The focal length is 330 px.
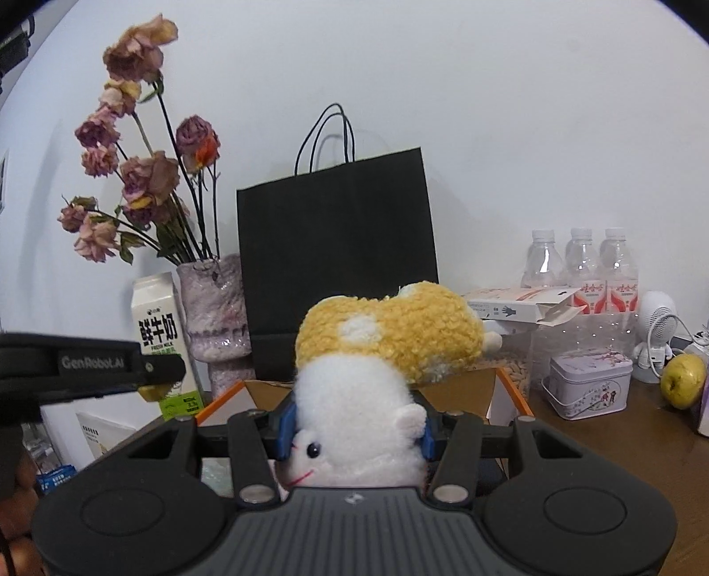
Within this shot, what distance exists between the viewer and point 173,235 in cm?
41.0

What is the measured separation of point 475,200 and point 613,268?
0.23m

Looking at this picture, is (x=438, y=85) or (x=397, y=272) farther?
(x=438, y=85)

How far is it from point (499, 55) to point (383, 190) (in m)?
0.33

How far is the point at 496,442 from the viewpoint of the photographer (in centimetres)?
8.4

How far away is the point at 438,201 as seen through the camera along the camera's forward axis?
43.5cm

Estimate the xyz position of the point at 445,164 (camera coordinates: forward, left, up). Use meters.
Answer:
(0.418, -0.126, 0.219)

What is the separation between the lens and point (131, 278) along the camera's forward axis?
616mm

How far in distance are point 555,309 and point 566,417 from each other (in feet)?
0.43

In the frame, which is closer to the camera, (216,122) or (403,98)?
(403,98)

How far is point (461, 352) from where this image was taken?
14.7cm

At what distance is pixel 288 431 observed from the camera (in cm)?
10.2

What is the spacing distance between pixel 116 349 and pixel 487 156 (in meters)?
0.47

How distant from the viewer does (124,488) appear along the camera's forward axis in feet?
0.16

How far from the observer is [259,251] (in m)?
0.40

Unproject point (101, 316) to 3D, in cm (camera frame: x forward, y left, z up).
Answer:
(67.7, 66.6, 0.9)

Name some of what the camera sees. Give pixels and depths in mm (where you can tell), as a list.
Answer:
- opened flat carton (523, 306): 307 mm
- floral tin (592, 383): 303 mm
- yellow-green fruit (683, 381)
- small white figure-shaped gadget (656, 332)
